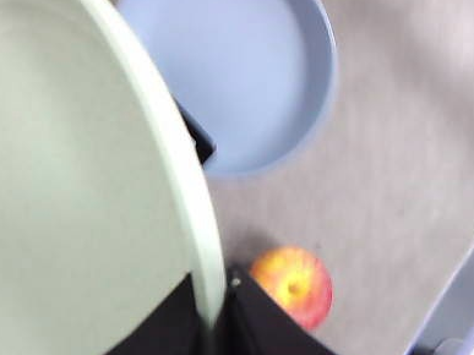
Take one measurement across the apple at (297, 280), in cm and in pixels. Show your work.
Physical size ~ 6.8 cm
Edges: (268, 251), (327, 310)
Size in pixels = sqrt((327 - 268)**2 + (310 - 251)**2) = 83 px
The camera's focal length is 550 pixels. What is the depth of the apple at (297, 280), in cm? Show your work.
Depth = focal length * physical size / size in pixels = 550 * 6.8 / 83 = 45.1 cm
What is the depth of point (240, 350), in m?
0.099
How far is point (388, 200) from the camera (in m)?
0.596
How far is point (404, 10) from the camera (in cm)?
71.1
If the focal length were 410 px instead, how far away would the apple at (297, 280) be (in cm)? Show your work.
Depth = focal length * physical size / size in pixels = 410 * 6.8 / 83 = 33.6 cm
